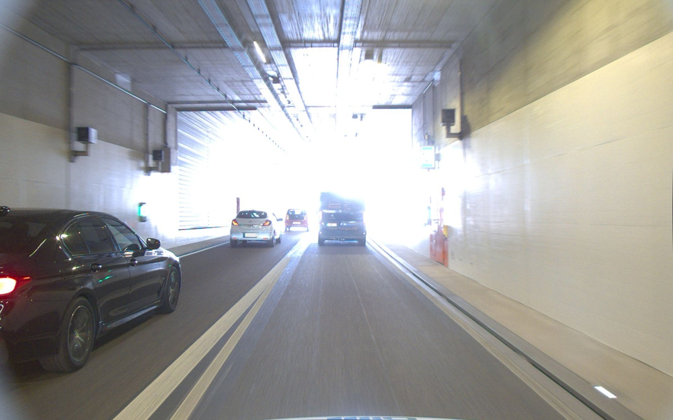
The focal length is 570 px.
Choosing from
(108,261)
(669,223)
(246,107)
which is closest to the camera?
(669,223)

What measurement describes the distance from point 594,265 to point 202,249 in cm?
1585

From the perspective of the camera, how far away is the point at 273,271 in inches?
533

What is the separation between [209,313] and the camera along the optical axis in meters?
8.32

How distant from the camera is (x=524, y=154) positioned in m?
8.96

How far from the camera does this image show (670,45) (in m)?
5.22

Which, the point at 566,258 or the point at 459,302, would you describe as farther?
the point at 459,302

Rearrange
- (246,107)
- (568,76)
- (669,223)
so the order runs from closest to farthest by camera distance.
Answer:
(669,223)
(568,76)
(246,107)

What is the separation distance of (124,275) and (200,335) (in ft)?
3.81

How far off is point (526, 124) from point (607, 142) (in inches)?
99.0

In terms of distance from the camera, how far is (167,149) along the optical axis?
1912 centimetres

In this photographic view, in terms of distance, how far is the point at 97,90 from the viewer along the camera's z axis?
1410 cm

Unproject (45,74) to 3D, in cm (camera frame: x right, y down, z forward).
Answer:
(-613, -262, 1171)

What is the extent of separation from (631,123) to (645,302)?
1759 mm

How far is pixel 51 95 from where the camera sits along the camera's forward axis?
11.8 meters

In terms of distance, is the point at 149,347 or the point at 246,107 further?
the point at 246,107

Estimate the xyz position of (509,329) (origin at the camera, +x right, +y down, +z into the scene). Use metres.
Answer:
(2.09, 1.47, 7.06)

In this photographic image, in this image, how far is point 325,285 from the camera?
36.7 feet

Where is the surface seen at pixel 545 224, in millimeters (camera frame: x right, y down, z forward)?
(2942, 245, 8200)

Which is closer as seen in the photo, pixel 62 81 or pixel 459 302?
pixel 459 302

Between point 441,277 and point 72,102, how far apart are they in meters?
9.08

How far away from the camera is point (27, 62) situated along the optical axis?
11.0 metres

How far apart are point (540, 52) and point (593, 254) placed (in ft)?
10.2
